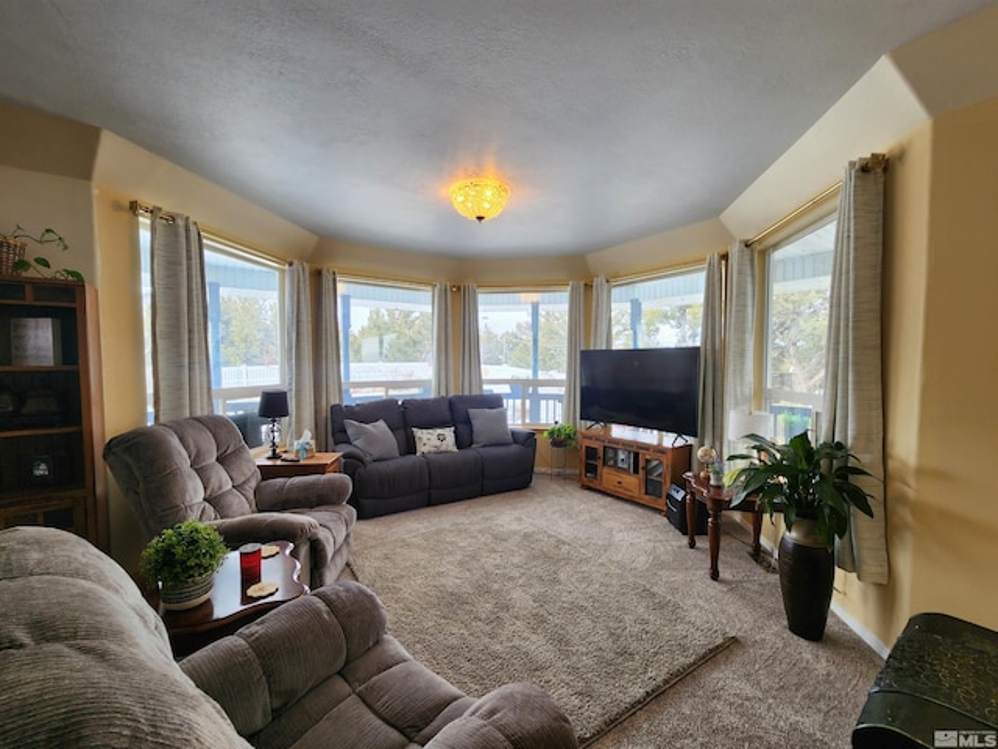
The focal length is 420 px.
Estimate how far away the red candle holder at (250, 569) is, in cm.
170.2
